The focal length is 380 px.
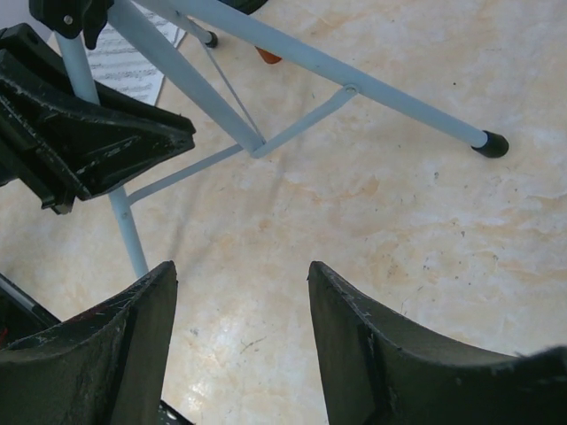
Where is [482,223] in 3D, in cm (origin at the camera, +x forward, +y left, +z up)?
(32.5, -16.2, -0.9)

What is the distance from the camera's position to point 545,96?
33.6 centimetres

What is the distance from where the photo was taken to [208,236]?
0.42 m

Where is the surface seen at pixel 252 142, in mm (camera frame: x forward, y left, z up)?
(360, 29, 66)

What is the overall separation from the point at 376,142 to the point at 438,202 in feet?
0.27

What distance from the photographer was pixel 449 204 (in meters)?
0.34

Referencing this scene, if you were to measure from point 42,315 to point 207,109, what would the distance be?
0.39 metres

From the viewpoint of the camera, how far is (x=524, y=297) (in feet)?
0.98

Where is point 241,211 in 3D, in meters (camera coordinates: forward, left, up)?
(0.416, 0.047, 0.001)

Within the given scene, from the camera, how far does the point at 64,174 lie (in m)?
0.23

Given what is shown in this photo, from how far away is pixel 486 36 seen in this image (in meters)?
0.37

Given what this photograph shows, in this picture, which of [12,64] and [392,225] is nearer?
[12,64]

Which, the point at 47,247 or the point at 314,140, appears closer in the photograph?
the point at 314,140

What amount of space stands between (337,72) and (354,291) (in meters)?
0.18

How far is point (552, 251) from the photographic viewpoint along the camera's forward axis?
0.30m

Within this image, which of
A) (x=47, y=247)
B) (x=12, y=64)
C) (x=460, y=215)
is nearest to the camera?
(x=12, y=64)

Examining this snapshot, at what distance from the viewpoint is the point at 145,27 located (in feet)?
0.74

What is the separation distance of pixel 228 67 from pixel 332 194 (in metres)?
0.23

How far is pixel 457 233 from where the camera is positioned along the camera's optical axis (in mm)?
330

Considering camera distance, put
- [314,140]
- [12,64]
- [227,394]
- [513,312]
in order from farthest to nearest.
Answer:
[314,140] > [227,394] > [513,312] > [12,64]

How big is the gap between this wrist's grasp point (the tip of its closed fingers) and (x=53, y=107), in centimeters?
14.5

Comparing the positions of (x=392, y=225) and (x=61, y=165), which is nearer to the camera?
(x=61, y=165)

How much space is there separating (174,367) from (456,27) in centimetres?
44.4

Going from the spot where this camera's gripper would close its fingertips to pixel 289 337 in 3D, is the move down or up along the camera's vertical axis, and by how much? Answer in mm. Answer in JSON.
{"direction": "down", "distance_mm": 95}

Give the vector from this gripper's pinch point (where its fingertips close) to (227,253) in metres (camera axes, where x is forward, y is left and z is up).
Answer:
(0.260, 0.045, -0.023)

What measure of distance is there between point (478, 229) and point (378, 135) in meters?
0.13

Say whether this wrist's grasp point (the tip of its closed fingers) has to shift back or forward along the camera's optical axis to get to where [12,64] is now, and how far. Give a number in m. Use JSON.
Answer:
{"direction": "forward", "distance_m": 0.043}
